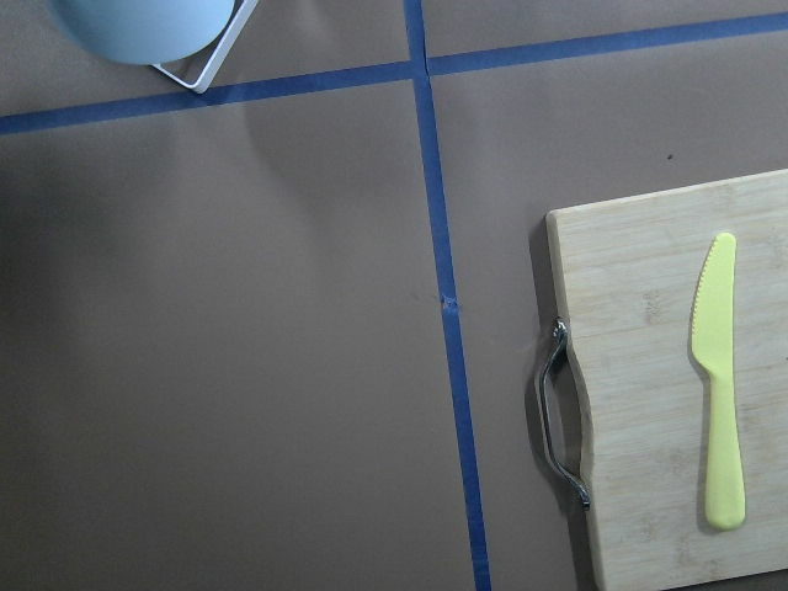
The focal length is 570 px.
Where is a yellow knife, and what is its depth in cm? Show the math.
Location: (712, 313)
Opposite edges: (711, 244), (721, 529)
Apparent size = sqrt((721 - 711)**2 + (529 - 244)**2) = 285 px
Actual size ~ 16.4 cm
Depth = focal length * actual size / apparent size = 570 * 16.4 / 285 = 32.8 cm
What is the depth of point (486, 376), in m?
0.335
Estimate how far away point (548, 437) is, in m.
0.338
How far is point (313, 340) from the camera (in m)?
0.330
